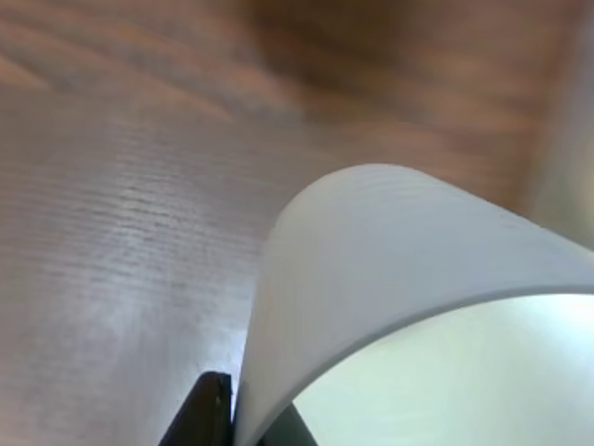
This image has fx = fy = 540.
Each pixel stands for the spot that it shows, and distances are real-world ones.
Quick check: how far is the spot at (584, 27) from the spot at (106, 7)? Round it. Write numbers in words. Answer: seven inches
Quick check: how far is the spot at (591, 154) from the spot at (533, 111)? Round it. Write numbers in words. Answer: one inch
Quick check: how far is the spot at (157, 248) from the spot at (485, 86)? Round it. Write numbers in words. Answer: six inches
